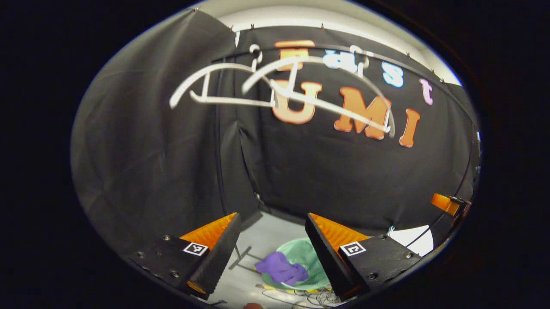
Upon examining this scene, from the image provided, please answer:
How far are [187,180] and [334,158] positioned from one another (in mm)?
831

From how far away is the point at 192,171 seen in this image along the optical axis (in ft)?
1.945

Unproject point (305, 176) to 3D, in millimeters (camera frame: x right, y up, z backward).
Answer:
(214, -162, -923)

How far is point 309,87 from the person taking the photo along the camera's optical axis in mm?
666

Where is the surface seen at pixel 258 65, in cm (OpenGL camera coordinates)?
(-10.3, 65.2, -68.3)

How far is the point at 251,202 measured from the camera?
1.187m

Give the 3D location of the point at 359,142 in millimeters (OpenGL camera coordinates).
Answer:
(505, 93, -705)

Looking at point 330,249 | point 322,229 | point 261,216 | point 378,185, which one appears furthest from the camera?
point 261,216

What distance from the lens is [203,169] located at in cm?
67.3

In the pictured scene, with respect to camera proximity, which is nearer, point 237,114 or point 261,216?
point 237,114

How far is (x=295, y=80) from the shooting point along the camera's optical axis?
26.19 inches

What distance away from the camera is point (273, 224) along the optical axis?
1.147 m

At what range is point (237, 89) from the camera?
76.9 cm

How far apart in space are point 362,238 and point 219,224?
0.128 m

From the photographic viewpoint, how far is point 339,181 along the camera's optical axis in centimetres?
84.7

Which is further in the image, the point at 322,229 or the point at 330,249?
the point at 322,229

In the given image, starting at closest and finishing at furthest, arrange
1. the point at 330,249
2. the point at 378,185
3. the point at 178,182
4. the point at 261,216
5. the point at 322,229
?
1. the point at 330,249
2. the point at 322,229
3. the point at 178,182
4. the point at 378,185
5. the point at 261,216

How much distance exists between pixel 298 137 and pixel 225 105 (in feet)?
1.657

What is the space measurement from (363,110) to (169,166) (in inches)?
40.24

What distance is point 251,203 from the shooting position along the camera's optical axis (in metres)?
1.190

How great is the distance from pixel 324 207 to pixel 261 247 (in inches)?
25.50

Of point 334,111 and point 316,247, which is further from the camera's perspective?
point 334,111

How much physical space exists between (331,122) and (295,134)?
23.2cm
